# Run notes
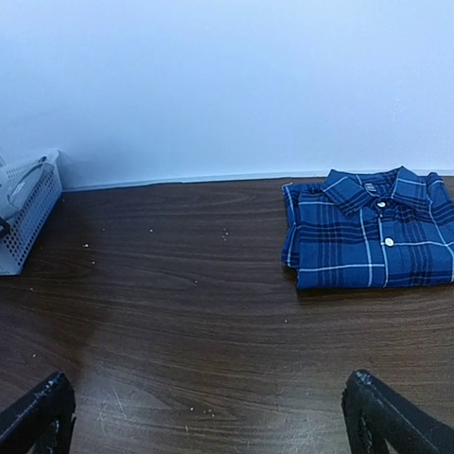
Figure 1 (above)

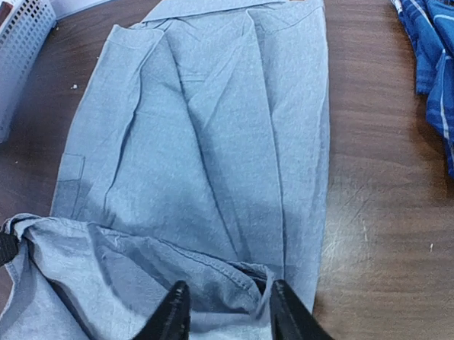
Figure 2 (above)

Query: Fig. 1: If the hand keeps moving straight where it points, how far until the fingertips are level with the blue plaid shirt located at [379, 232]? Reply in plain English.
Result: Counting only the direction the gripper points, the blue plaid shirt located at [379, 232] is ahead of the jaw tips by 30.0 cm.
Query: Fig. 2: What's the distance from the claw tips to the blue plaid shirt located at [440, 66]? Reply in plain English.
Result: The blue plaid shirt located at [440, 66] lies roughly 20.5 cm from the fingertips.
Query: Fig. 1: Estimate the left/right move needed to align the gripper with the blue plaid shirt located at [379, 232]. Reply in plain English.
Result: The off-center distance of the blue plaid shirt located at [379, 232] from the gripper centerline is 23.8 cm to the right.
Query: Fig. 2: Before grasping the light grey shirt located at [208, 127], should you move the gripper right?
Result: nope
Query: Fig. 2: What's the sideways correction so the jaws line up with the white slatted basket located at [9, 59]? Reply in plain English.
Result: To line the gripper up with the white slatted basket located at [9, 59], it needs to move 34.0 cm to the left.
